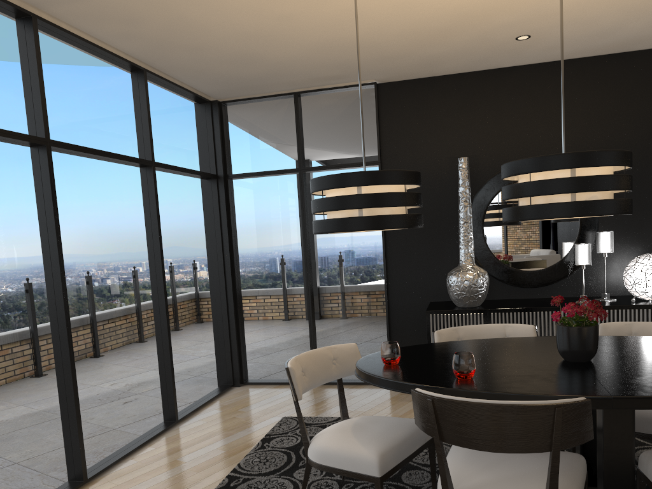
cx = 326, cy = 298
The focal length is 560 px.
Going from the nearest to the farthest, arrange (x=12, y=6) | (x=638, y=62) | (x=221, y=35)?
(x=12, y=6) → (x=221, y=35) → (x=638, y=62)

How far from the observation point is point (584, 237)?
4.72m

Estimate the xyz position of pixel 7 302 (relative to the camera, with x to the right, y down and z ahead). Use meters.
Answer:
(-1.67, 0.02, 2.94)

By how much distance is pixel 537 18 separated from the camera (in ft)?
12.0

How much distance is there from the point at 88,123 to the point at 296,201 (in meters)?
2.09

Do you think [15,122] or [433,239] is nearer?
[15,122]

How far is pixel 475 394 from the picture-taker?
7.19 ft

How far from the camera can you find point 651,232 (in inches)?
182

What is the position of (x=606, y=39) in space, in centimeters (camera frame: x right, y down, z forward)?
(209, -193, 419)

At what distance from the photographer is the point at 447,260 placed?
5.03m

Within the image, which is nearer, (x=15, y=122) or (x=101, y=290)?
(x=15, y=122)

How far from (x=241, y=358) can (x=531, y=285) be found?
279 centimetres

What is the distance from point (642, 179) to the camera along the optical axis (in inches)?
181

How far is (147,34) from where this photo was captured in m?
3.53

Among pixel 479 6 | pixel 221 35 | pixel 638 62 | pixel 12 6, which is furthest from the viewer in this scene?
pixel 638 62

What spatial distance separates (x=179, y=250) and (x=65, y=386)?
166 cm

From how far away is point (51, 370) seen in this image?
3.24 m

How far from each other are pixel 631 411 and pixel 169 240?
3.50m

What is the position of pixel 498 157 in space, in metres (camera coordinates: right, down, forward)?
(1.48, -1.21, 4.83)

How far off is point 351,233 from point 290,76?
146 cm

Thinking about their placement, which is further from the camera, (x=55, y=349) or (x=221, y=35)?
(x=221, y=35)

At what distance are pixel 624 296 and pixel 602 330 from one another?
1643 mm

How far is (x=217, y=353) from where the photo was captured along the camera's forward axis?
531cm
